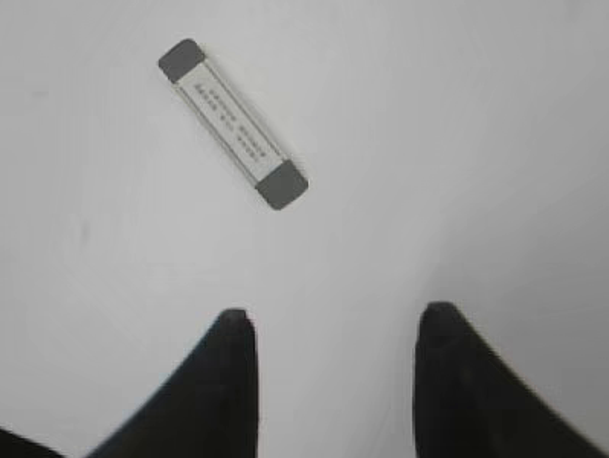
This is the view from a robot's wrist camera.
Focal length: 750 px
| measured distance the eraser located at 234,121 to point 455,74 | 0.076 m |
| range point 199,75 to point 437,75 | 0.079 m |
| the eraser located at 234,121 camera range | 0.243 m |
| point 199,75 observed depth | 0.245 m |
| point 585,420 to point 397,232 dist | 0.085 m |
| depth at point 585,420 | 0.240 m |
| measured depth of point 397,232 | 0.247 m |
